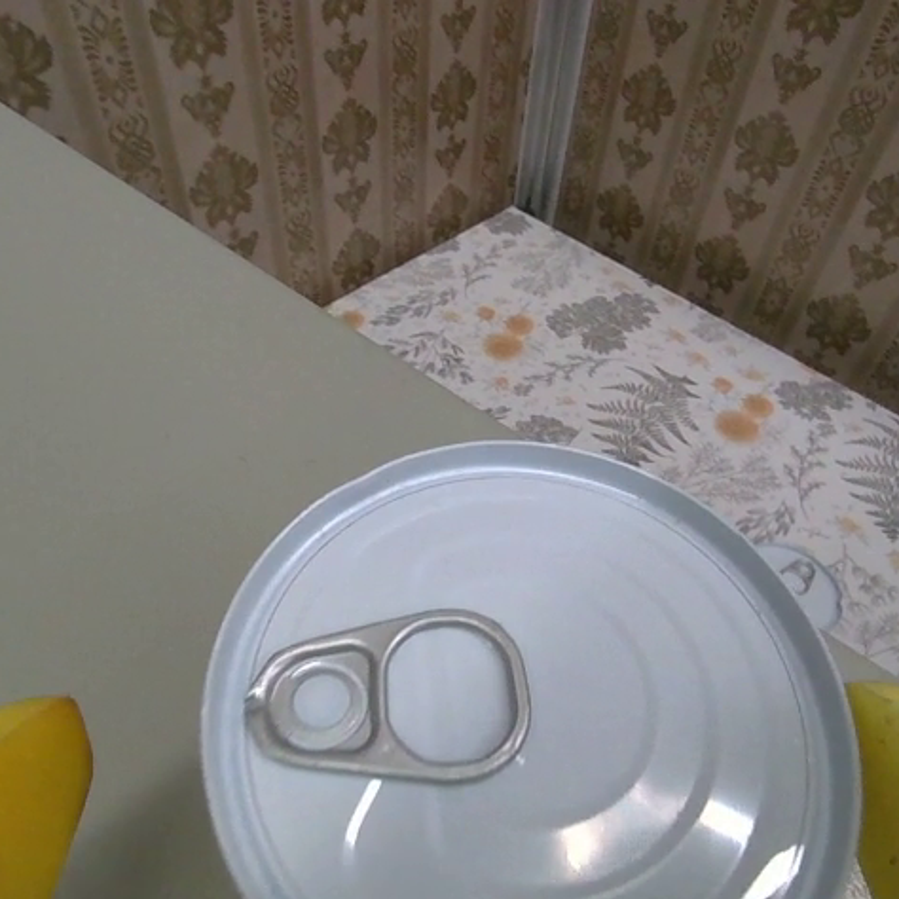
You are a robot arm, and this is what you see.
Relative to the jaws, the side-to-side position of the can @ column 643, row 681 is 23 mm right.
On the wrist cam picture, the can is away from where the fingers aim, vertically, by 7 mm up.
